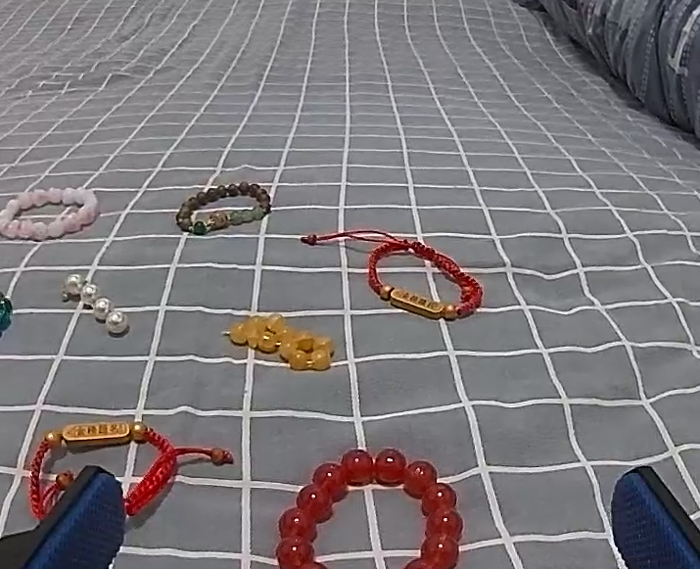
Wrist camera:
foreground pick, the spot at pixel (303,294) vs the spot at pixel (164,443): The spot at pixel (164,443)
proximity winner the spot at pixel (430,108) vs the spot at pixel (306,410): The spot at pixel (306,410)
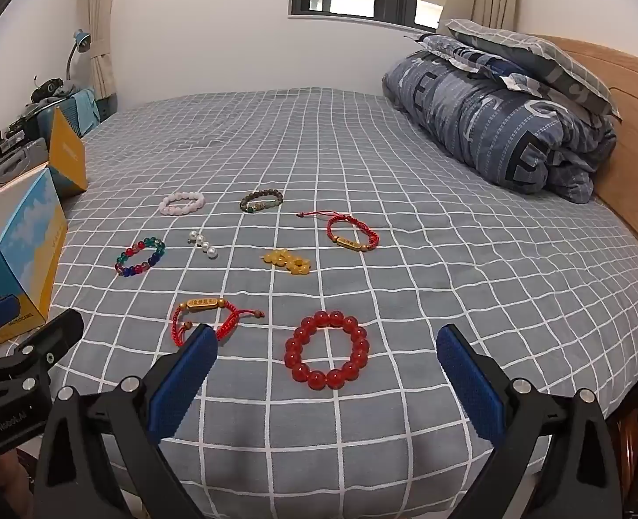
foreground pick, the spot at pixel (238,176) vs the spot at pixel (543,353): The spot at pixel (543,353)
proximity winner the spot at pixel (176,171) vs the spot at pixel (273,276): The spot at pixel (273,276)
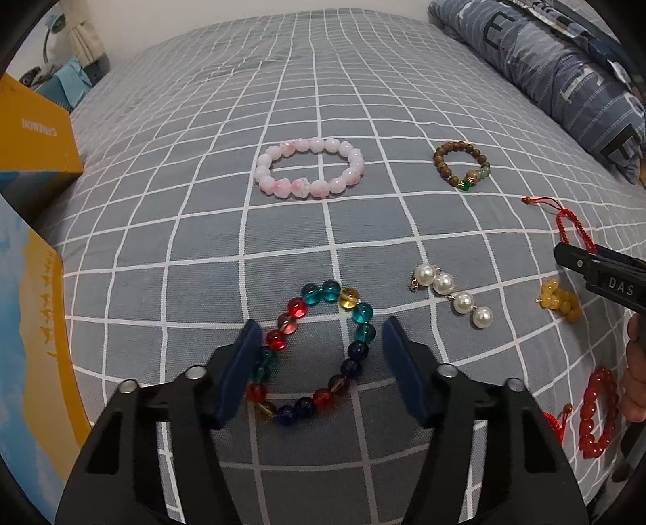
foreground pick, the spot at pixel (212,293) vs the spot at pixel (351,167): The spot at pixel (212,293)
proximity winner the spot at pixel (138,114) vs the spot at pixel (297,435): The spot at pixel (297,435)
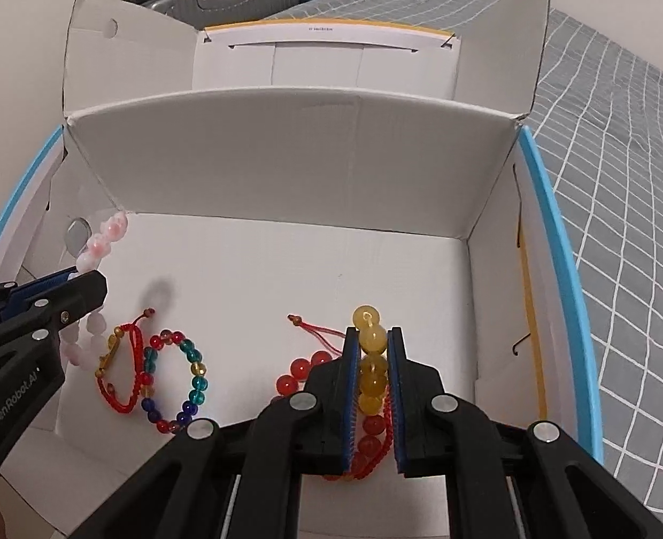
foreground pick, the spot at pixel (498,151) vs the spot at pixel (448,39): The spot at pixel (498,151)
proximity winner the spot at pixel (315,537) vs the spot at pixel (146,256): The spot at pixel (315,537)
